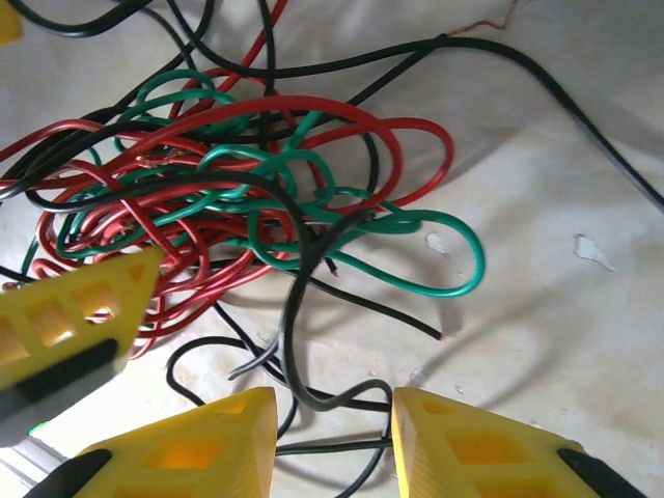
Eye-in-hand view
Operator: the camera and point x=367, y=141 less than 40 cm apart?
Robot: yep
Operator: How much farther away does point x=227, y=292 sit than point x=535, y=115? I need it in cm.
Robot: 4.4
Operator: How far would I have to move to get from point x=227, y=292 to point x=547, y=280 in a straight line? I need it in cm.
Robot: 13.0
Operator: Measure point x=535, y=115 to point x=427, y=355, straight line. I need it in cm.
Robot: 9.6
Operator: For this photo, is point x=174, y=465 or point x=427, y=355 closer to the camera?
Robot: point x=174, y=465
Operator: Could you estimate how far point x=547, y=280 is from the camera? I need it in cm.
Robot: 14.6
